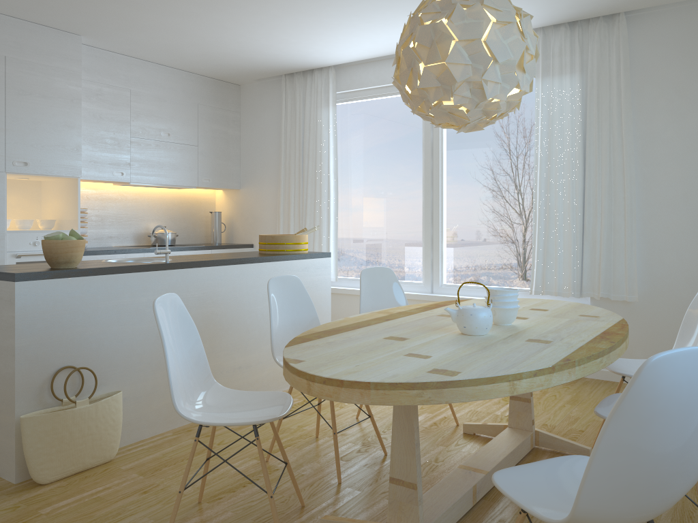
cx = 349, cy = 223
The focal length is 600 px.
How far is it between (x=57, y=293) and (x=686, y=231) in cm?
399

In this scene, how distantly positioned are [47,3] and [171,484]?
3.34 metres

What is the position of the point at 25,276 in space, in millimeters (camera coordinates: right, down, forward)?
(-1475, 240, 2751)

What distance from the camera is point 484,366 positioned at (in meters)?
1.89

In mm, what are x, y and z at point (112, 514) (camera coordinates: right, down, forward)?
(-954, 1174, 2431)

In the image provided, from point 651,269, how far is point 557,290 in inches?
26.4

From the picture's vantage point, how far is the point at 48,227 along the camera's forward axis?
16.3ft

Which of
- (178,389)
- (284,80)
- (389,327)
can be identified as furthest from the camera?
(284,80)

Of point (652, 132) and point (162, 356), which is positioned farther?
point (652, 132)

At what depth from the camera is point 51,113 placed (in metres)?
4.70

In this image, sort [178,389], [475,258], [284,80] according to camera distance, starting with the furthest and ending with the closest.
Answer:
1. [284,80]
2. [475,258]
3. [178,389]

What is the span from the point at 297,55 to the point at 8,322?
3.55 m

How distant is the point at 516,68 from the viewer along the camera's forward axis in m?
2.48

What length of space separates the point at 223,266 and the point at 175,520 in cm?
165

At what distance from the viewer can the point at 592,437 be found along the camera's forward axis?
10.8 ft

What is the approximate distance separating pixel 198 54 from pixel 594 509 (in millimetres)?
5009

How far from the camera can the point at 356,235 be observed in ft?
19.4

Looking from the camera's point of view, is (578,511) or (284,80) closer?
(578,511)

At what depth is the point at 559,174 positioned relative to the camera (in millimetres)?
4615

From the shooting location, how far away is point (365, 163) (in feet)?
19.2

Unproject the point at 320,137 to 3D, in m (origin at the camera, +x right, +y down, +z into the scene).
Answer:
(-0.29, -0.84, 5.95)

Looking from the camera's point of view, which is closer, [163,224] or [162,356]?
[162,356]

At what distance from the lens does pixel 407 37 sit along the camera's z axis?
257 centimetres
